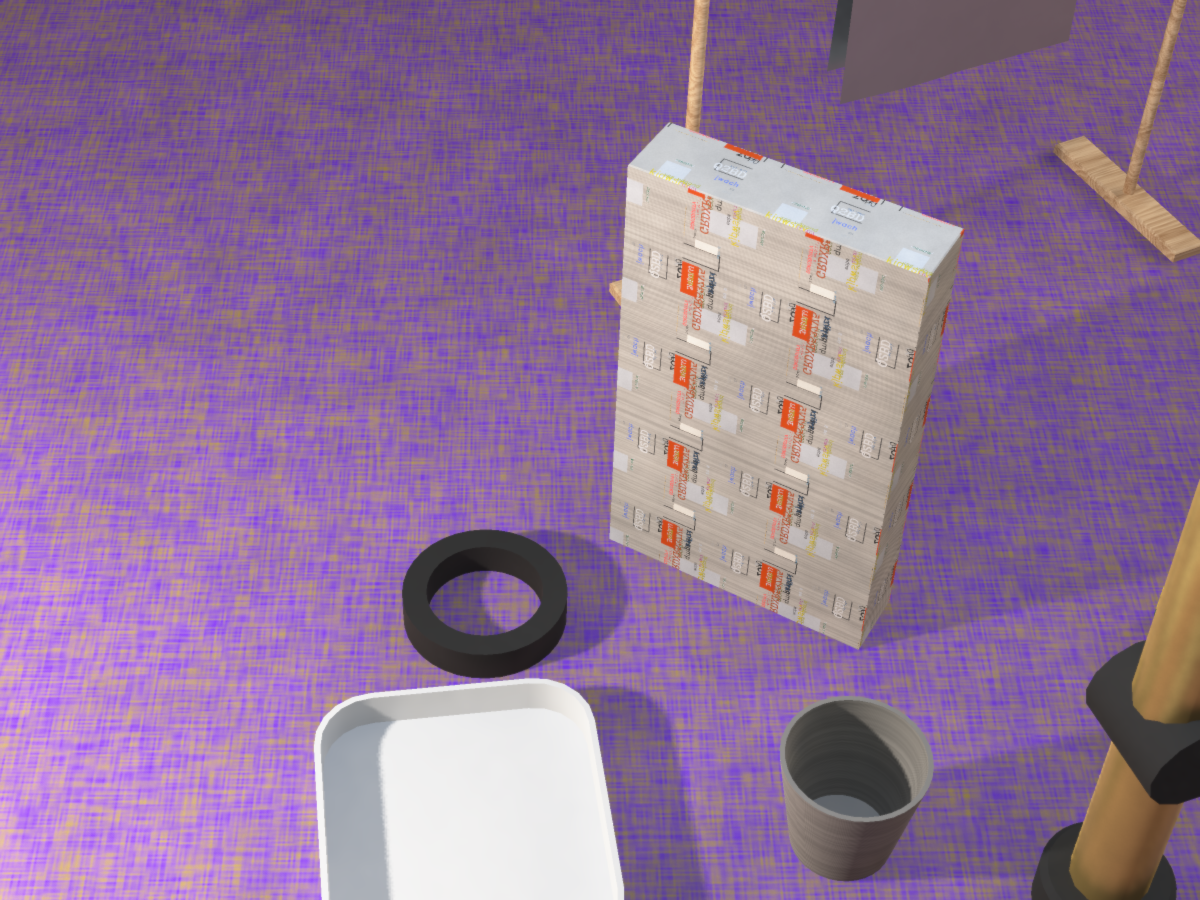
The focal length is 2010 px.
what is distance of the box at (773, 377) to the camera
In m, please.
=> Depth: 1.20 m.
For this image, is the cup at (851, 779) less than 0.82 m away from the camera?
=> no
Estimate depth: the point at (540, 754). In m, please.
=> About 1.25 m from the camera.
